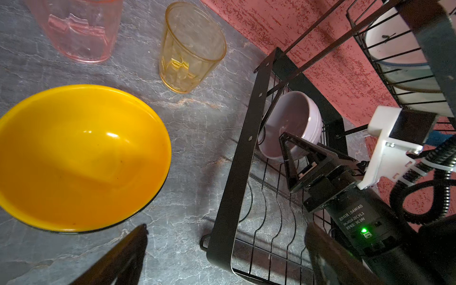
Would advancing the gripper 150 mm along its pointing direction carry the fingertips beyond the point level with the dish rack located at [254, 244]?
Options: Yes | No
Yes
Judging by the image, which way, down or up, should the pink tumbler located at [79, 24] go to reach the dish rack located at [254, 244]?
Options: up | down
down
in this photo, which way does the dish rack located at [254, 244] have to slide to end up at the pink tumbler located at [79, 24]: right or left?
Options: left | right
left
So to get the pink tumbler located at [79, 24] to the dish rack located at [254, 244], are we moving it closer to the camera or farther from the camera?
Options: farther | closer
farther
